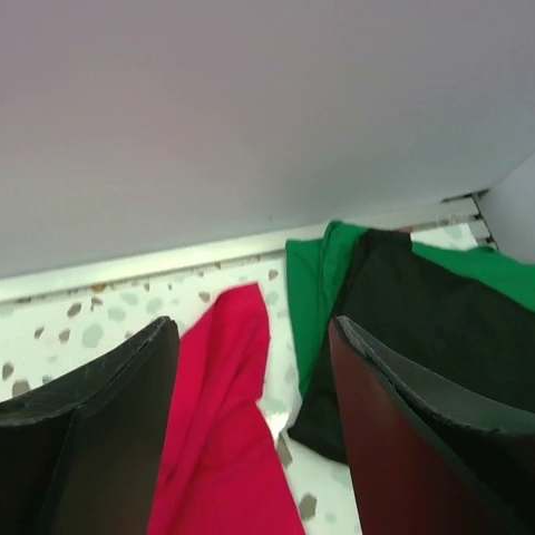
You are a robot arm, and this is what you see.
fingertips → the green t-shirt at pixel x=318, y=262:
26.4cm
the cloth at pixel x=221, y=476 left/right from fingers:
left 2.6cm
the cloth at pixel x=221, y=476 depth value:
33.6cm
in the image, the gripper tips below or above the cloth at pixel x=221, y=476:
above
